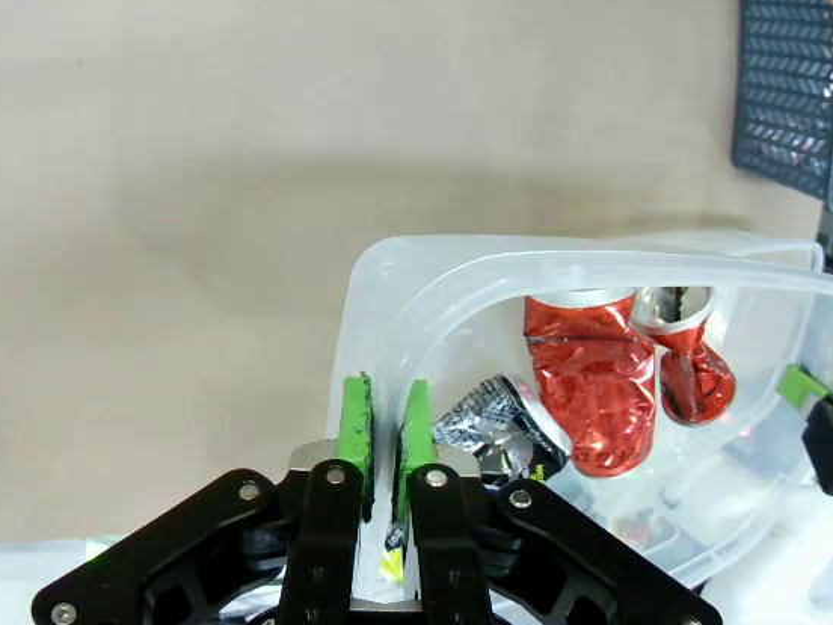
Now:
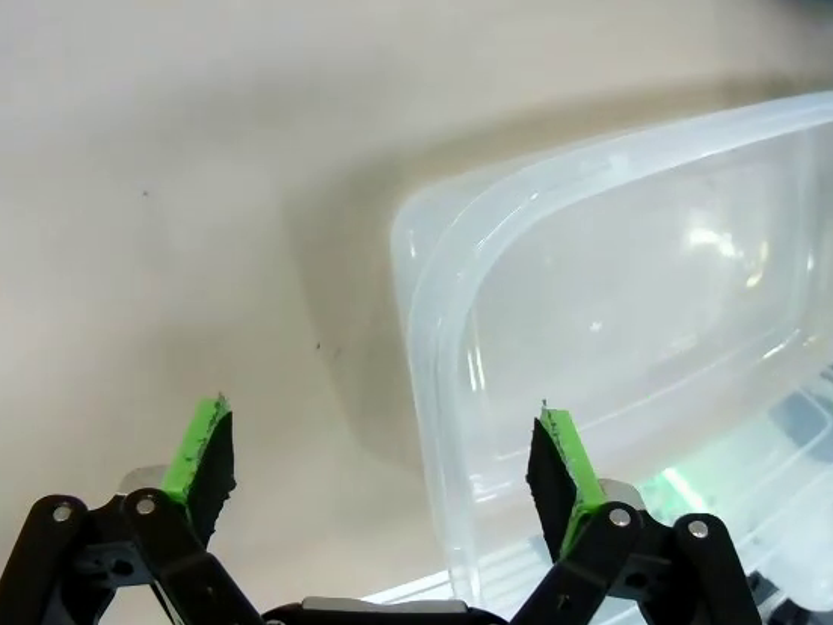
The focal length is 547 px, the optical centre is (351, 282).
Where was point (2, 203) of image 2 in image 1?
[421, 207]
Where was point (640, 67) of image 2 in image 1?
[670, 210]
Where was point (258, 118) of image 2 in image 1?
[538, 202]
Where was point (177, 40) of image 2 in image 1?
[520, 157]
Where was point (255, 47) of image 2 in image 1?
[546, 170]
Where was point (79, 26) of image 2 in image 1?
[485, 133]
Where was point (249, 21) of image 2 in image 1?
[547, 158]
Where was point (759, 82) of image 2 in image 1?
[718, 222]
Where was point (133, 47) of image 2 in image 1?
[504, 153]
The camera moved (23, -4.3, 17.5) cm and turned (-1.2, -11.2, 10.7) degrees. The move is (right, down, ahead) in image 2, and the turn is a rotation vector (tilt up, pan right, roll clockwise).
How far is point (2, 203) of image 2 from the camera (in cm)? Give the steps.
Same point in image 1: (421, 207)
Lens distortion: too large to triangulate
Depth ≈ 16.8 cm
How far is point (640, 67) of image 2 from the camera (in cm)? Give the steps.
Same point in image 1: (670, 210)
Lens distortion: too large to triangulate
Depth ≈ 20.3 cm
